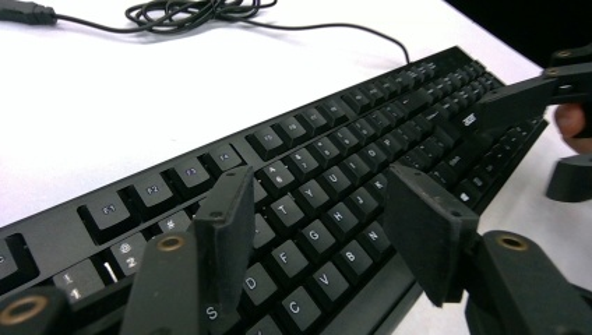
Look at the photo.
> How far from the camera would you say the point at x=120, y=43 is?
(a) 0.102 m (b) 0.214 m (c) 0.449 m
b
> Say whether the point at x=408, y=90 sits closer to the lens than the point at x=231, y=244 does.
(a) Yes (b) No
b
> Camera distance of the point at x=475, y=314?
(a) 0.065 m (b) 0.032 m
a
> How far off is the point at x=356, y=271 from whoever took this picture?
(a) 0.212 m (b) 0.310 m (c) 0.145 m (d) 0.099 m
c
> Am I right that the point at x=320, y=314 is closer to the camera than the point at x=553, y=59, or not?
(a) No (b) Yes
b
